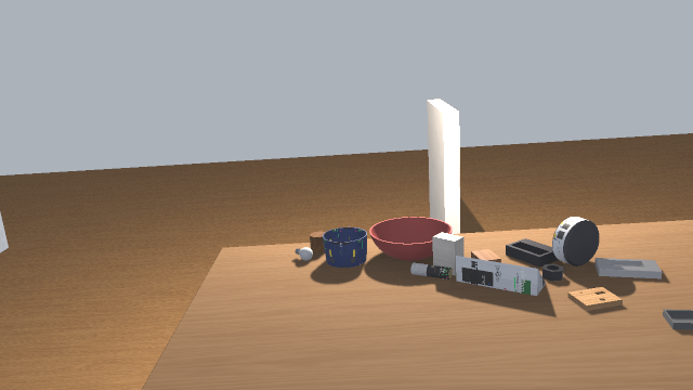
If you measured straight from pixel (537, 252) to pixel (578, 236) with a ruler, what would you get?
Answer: 3.6 inches.
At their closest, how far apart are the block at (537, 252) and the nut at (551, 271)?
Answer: 1.1 inches.
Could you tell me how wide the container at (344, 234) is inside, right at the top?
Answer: 3.3 inches.
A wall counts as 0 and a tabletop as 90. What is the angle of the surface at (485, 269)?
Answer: 0 degrees.
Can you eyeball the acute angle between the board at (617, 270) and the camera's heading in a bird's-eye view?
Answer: 74 degrees.
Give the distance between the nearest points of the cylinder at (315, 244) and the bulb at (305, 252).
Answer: 0.9 inches.
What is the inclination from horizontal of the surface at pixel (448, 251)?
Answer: 90 degrees.
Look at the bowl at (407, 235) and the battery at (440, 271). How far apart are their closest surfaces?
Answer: 0.9 inches.
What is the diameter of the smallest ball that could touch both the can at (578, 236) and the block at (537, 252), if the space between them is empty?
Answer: 0.3 inches.
